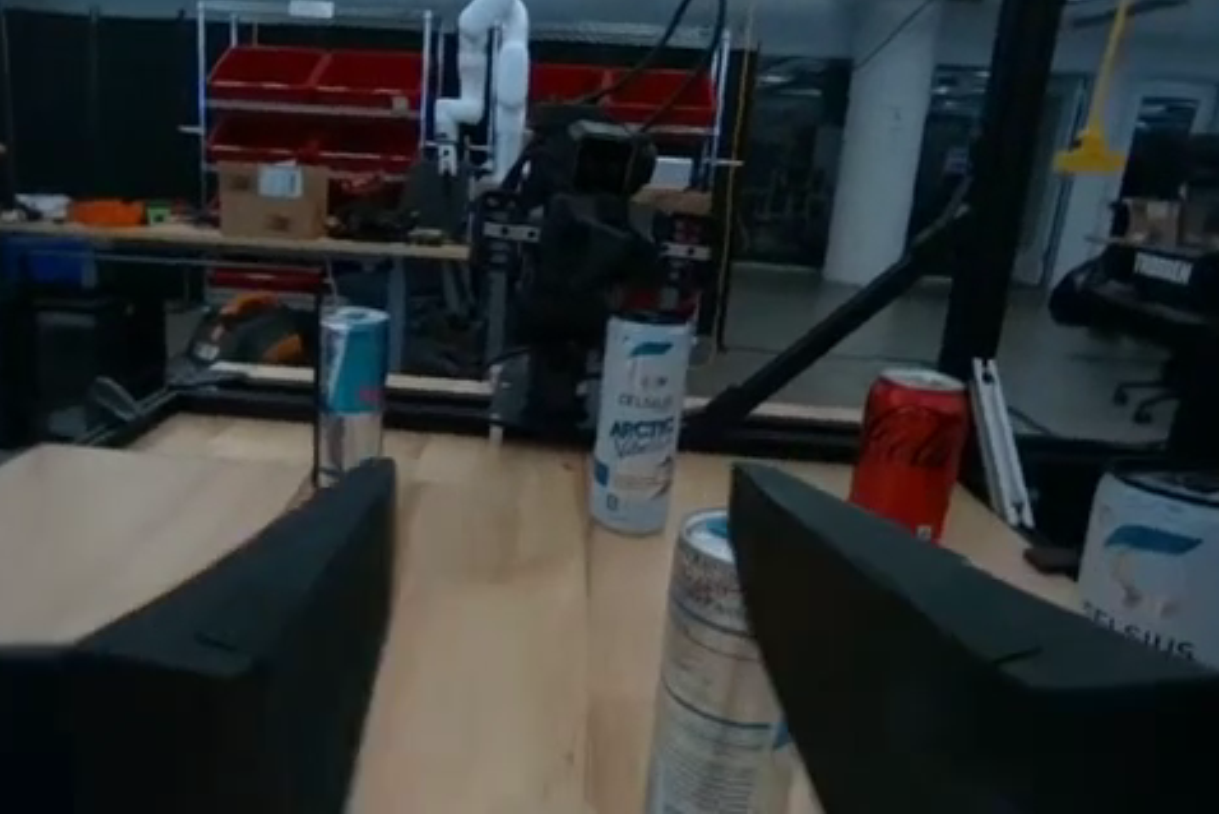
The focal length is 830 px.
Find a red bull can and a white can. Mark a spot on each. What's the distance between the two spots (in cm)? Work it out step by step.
Red bull can: pixel (353, 378), depth ≈ 62.0 cm
White can: pixel (646, 345), depth ≈ 55.1 cm
Difference in the image plane ≈ 21.0 cm
Depth difference = 62.0 - 55.1 = 6.9 cm
Straight-line distance = √(difference in the image plane² + depth difference²) = √(21.0² + 6.9²) = 22.1 cm
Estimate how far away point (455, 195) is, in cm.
313.0
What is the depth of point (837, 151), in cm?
518.8
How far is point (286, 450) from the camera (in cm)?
72.6
